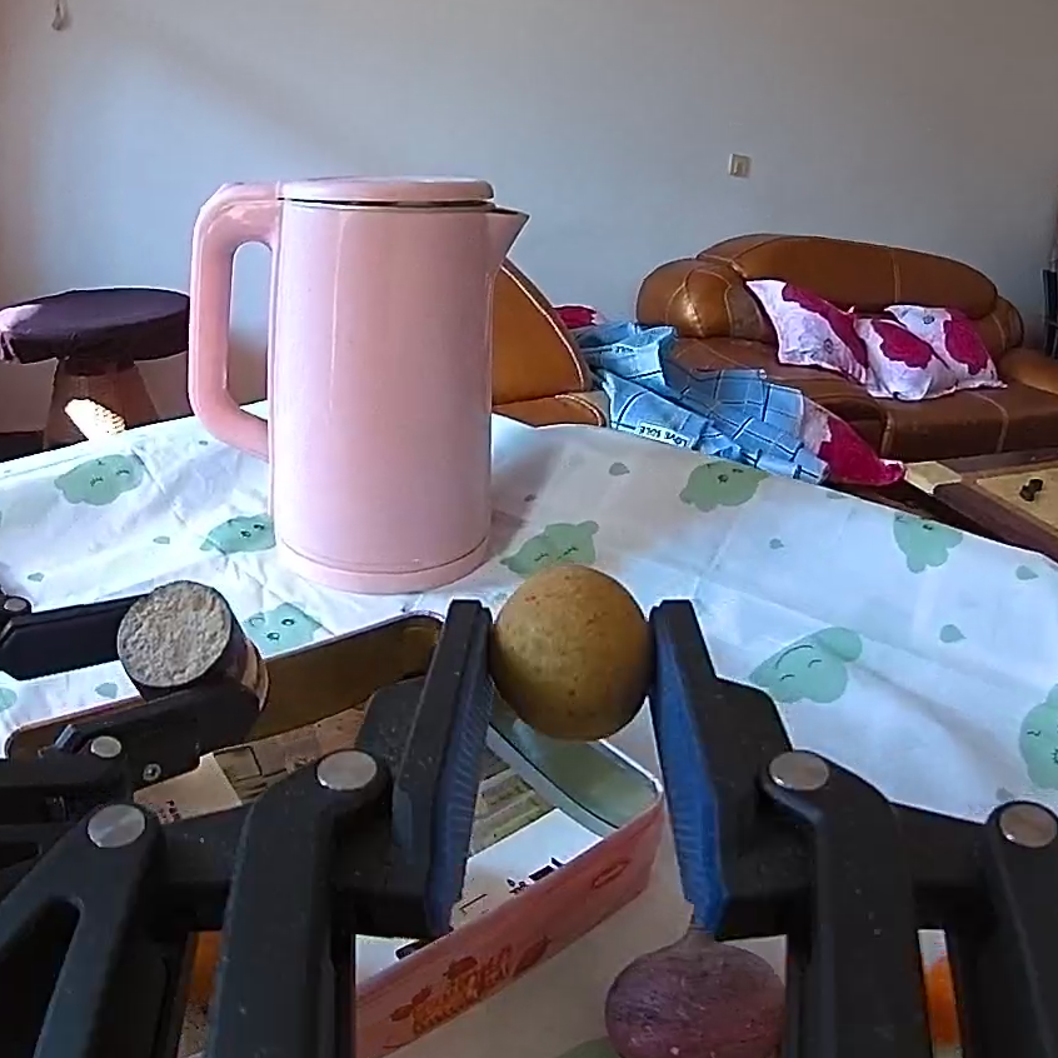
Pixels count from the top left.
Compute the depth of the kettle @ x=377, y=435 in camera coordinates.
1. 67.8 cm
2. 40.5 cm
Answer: 2
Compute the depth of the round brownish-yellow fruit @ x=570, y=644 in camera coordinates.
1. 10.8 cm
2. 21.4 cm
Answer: 1
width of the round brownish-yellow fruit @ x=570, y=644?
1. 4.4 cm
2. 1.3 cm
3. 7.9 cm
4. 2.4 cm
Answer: 4
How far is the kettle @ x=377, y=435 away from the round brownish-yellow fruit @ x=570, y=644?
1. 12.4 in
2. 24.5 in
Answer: 1
